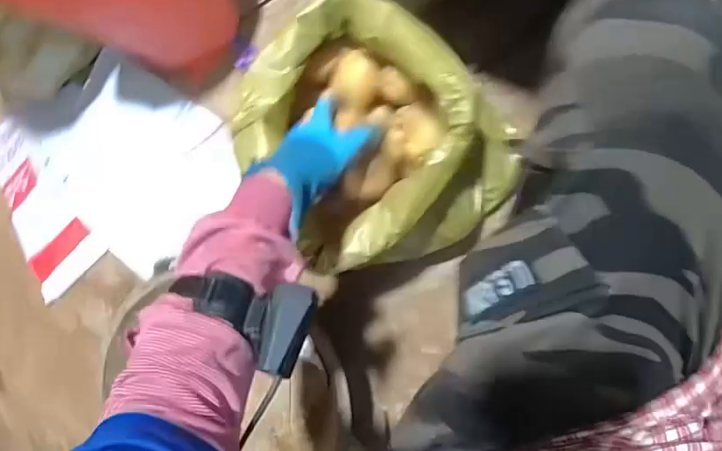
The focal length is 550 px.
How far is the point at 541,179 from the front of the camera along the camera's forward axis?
0.304 meters

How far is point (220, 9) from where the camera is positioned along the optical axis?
0.793m

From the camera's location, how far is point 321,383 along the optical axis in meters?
0.755

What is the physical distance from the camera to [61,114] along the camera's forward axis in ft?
2.952

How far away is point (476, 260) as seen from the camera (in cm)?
35.8

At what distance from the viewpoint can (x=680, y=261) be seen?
27.2 centimetres

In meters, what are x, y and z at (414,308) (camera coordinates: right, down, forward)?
(0.071, 0.109, 0.714)

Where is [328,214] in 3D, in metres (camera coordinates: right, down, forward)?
(-0.036, -0.013, 0.619)

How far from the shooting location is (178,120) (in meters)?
0.841

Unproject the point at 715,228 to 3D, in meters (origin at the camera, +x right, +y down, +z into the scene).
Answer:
(0.204, -0.003, 0.268)

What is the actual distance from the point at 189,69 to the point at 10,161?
0.460 meters

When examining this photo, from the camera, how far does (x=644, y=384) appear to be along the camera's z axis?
295 millimetres

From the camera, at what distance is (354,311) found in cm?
74.7
